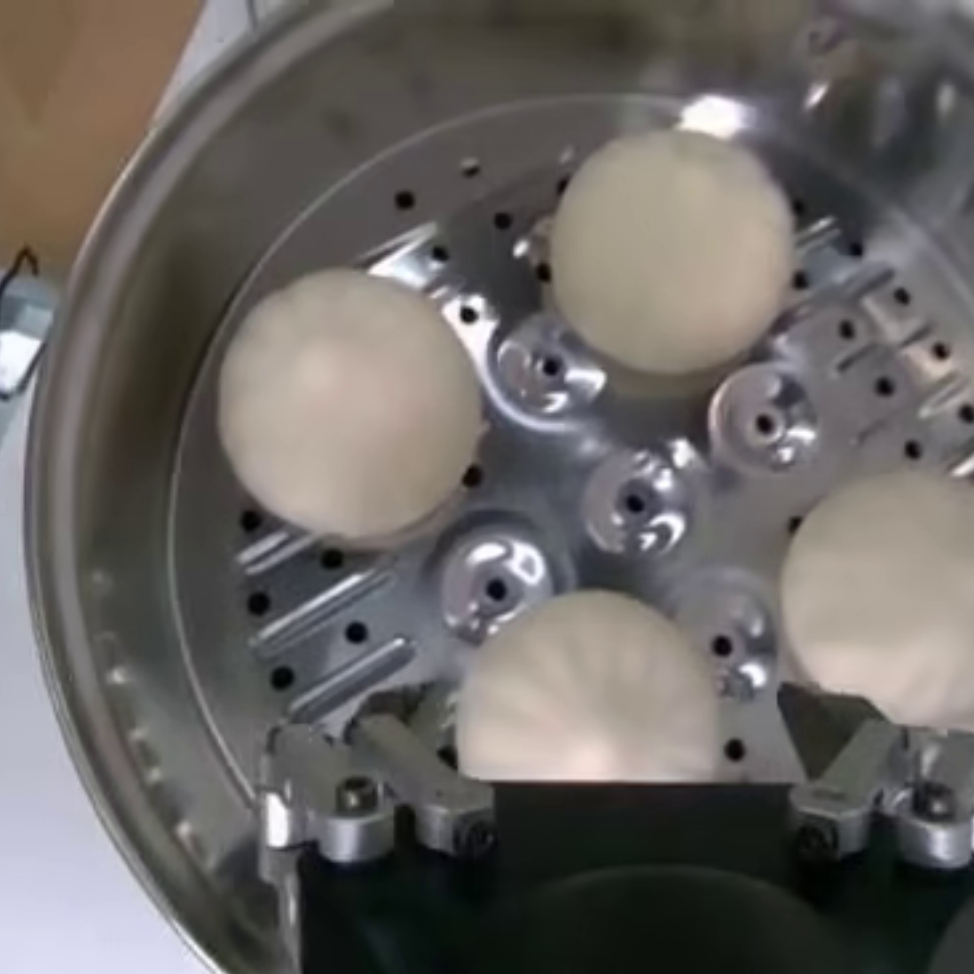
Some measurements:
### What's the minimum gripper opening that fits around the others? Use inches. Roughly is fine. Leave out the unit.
3

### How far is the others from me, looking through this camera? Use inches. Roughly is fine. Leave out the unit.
9

